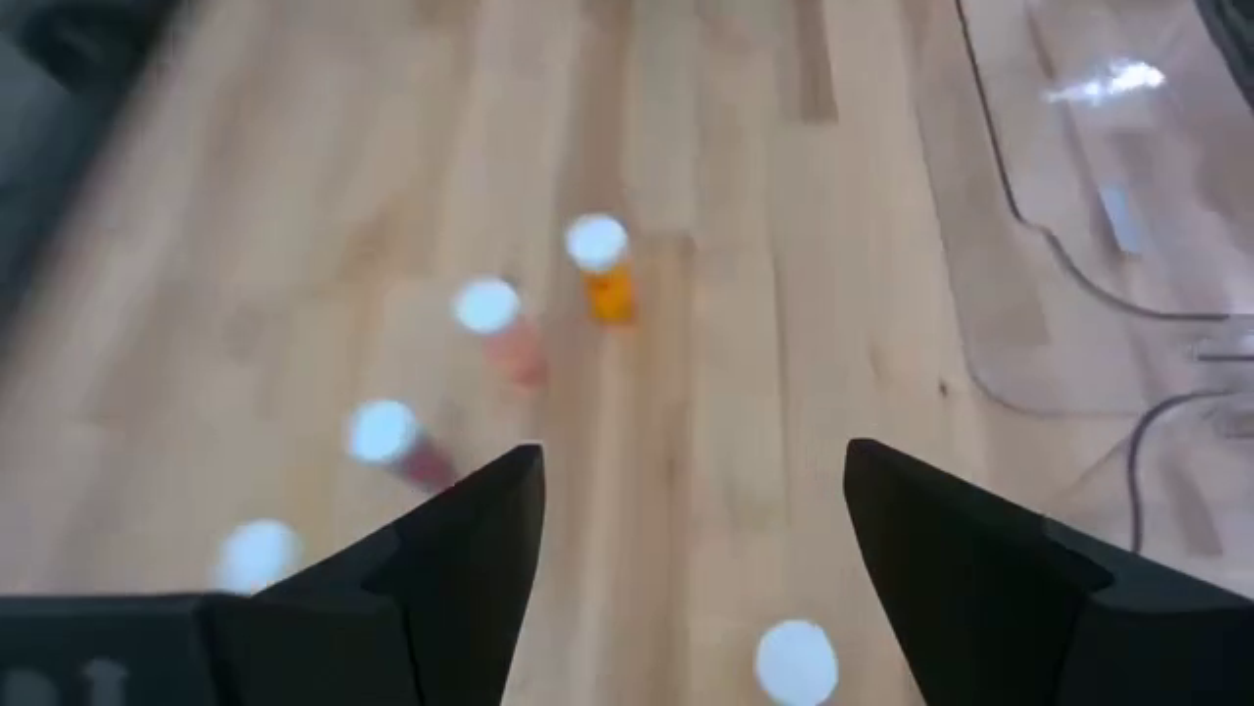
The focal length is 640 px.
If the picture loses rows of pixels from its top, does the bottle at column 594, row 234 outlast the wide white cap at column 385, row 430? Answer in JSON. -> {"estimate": "no"}
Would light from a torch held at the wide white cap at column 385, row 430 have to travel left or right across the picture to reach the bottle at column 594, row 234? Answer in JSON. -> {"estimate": "right"}
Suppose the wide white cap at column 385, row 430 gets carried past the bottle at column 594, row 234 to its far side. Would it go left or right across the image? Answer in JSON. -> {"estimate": "right"}
